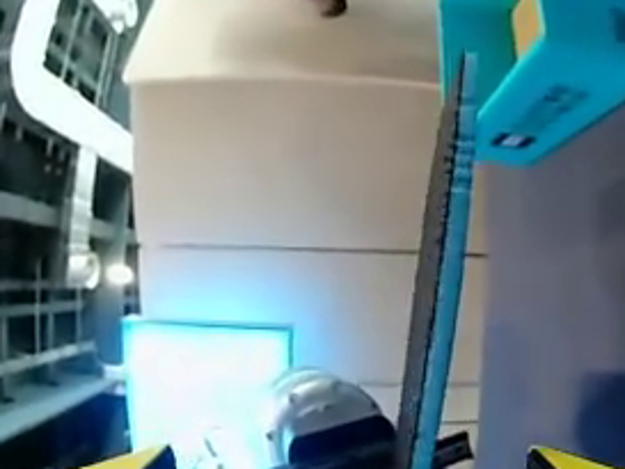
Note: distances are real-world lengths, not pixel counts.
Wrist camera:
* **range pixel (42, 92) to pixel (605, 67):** 5.6 m
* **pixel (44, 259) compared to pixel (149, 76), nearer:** pixel (149, 76)
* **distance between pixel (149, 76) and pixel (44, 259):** 5.2 m
